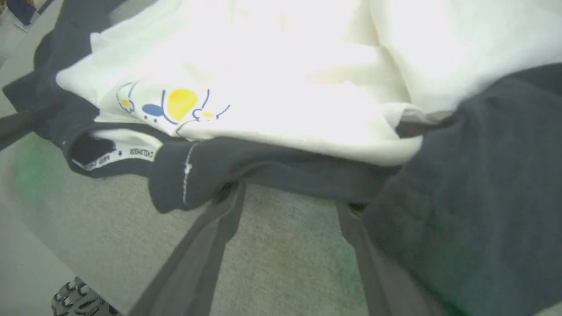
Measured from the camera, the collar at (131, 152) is 0.169 meters away.
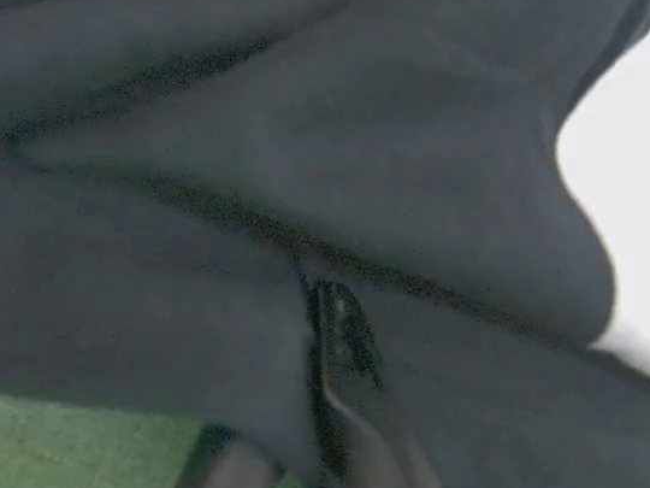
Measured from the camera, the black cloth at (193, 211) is 0.100 meters away.
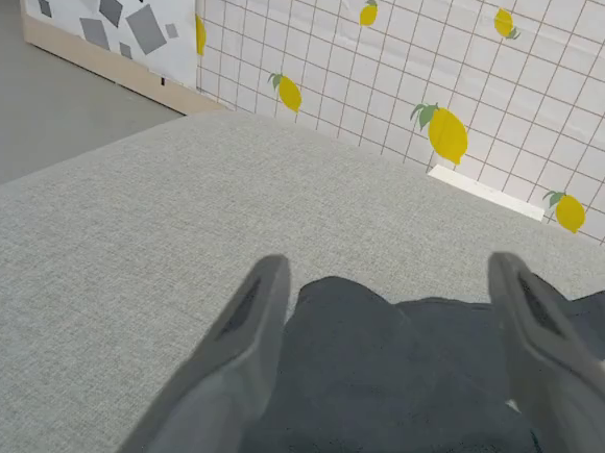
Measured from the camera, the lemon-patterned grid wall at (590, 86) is 0.789 meters away.
